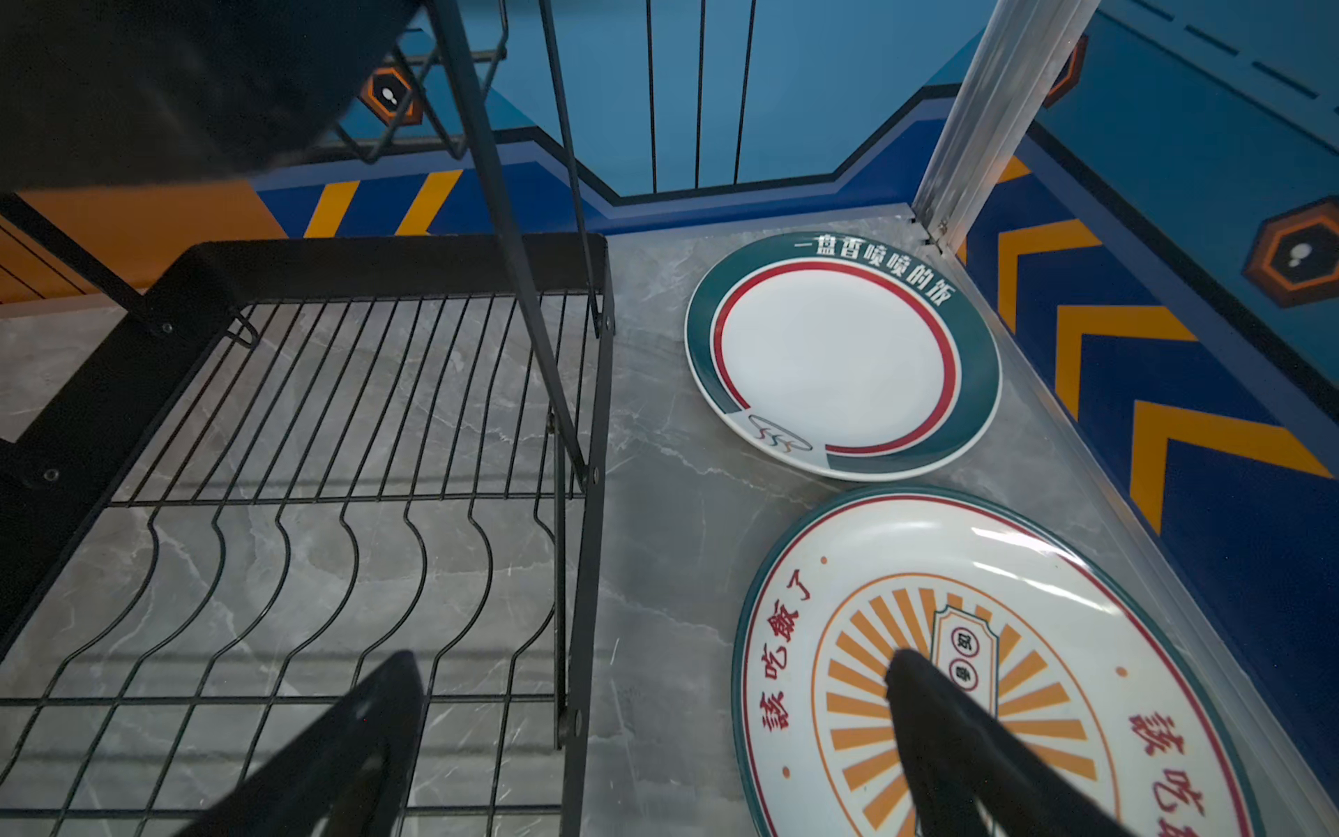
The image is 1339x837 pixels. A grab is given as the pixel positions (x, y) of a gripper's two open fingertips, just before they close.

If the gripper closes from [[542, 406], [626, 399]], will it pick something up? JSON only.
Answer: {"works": false, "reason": "misses"}

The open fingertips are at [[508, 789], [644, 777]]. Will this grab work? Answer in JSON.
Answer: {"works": false, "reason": "slips"}

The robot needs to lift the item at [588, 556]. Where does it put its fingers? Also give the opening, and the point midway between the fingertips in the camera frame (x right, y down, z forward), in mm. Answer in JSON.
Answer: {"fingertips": [[542, 625], [614, 557]], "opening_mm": 45, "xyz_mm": [-37, 83, 231]}

